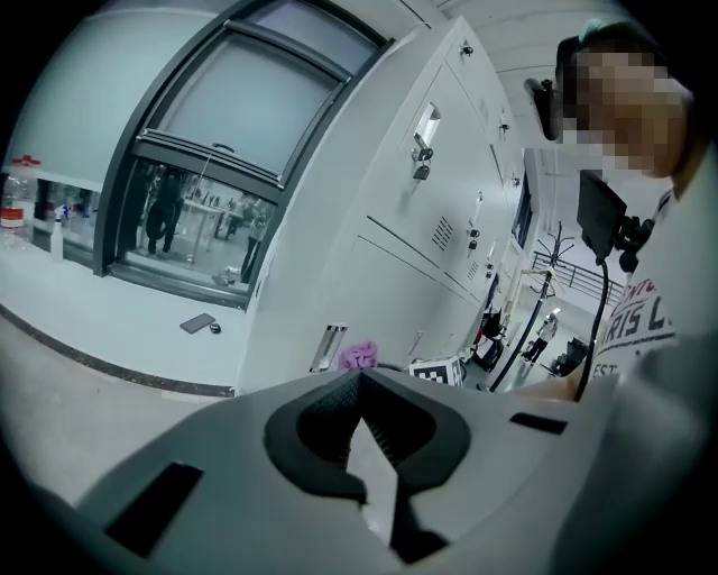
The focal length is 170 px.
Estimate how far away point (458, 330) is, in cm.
70.9
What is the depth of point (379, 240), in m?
0.27
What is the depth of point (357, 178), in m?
0.23
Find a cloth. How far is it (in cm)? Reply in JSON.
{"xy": [362, 354], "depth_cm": 31.2}
